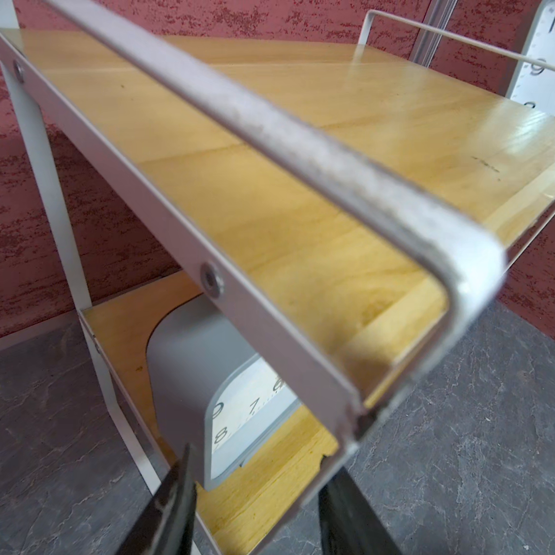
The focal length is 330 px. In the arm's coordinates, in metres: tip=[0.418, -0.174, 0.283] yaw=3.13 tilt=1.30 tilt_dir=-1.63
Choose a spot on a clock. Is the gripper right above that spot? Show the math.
Clock: pixel (225, 401)
Going straight down, the gripper lands at: (256, 473)
Offset right in the picture: about -0.008 m
Offset up in the picture: about 0.038 m
Picture right, in the arm's axes = (cos(yaw), sin(yaw)) = (cos(3.13), sin(3.13)) = (-1.000, 0.012)
Picture up, in the arm's axes = (-sin(yaw), cos(yaw)) = (-0.012, -1.000)
Move = offset right * picture right + offset up * picture up = -0.008 * (-1.000, 0.012) + 0.038 * (-0.012, -1.000) = (0.008, -0.038) m
Goal = tip + move = (0.418, -0.174) + (0.008, -0.038) = (0.426, -0.212) m
Length of the move = sqrt(0.008^2 + (-0.038)^2) = 0.039 m
Lined up (within 0.02 m)? 0.039 >= 0.02, so no
